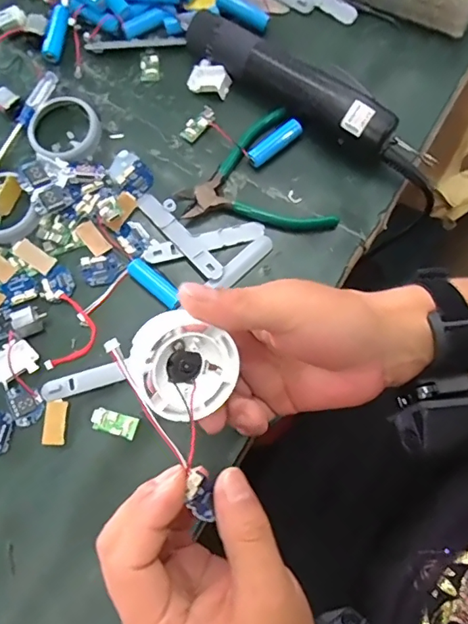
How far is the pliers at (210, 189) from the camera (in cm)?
38.7
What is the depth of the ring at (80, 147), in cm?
40.2
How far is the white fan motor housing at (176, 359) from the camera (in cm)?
25.3
